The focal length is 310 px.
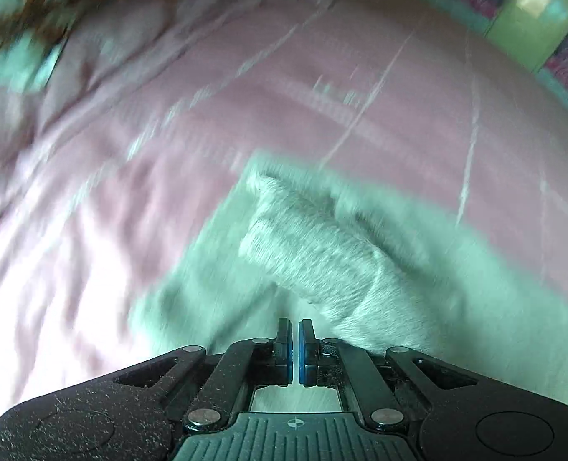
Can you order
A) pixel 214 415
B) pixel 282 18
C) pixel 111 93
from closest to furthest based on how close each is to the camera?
1. pixel 214 415
2. pixel 111 93
3. pixel 282 18

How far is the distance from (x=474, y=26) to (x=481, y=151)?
1.45m

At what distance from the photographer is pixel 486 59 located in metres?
0.57

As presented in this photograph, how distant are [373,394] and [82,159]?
29.3 cm

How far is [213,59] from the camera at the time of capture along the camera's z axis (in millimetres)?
295

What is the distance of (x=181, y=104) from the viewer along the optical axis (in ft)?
0.88

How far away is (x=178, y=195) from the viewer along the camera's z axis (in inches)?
9.08

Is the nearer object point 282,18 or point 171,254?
point 171,254

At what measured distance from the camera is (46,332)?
173 mm

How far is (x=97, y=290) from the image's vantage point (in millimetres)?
198

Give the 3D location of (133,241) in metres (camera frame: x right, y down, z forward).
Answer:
(-0.114, 0.007, 0.219)

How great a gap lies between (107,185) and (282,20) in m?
0.32

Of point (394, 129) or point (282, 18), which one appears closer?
point (394, 129)

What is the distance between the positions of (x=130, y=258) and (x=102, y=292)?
3.4cm

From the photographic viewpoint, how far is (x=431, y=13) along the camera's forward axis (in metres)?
0.69

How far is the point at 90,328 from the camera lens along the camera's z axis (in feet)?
0.60

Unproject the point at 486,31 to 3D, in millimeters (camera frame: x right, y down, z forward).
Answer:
(1008, -1042, 1112)

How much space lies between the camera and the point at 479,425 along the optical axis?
0.05m

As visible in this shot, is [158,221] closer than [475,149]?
Yes

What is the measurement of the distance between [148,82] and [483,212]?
35.8 centimetres

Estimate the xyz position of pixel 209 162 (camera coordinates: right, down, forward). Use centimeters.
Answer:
(-5.9, -5.4, 24.1)

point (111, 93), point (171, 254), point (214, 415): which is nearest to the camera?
point (214, 415)

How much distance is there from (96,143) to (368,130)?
10.03 inches
